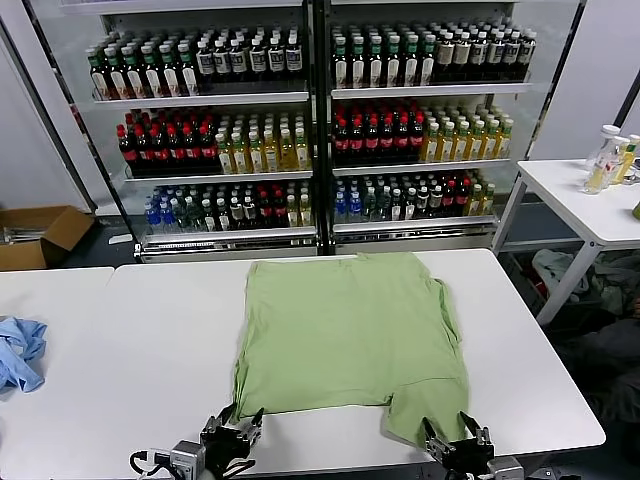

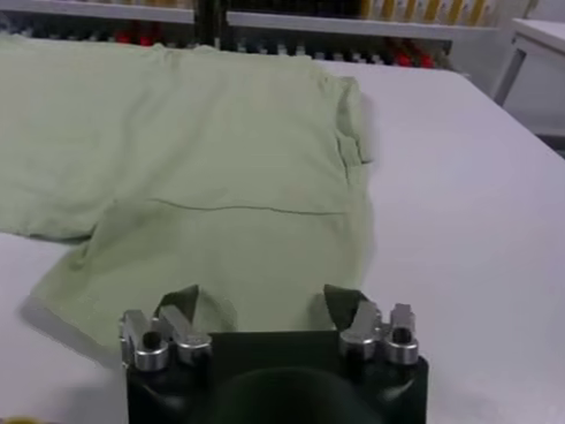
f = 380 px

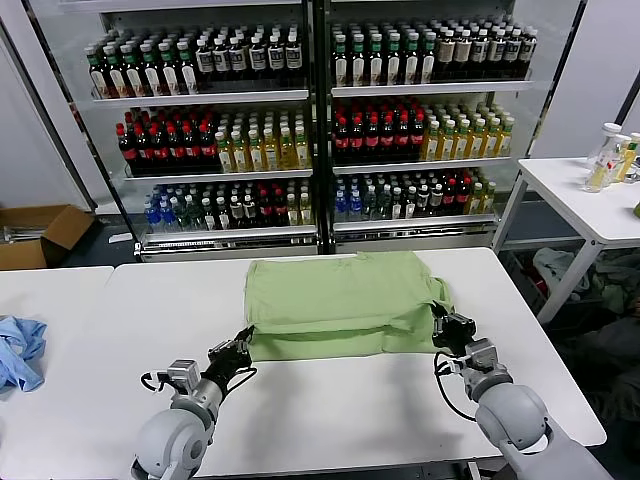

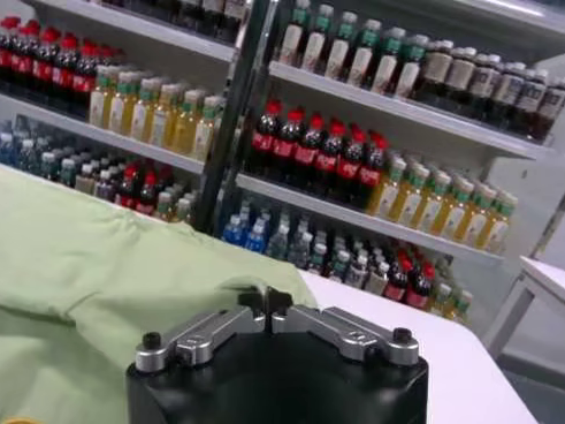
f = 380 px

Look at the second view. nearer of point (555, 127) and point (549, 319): Point (549, 319).
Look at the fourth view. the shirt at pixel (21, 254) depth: 0.35 m.
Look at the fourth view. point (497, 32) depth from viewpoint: 1.28 m.
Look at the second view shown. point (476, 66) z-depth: 1.37 m.
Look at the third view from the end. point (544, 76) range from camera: 2.04 m.
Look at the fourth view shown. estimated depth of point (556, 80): 1.15 m.
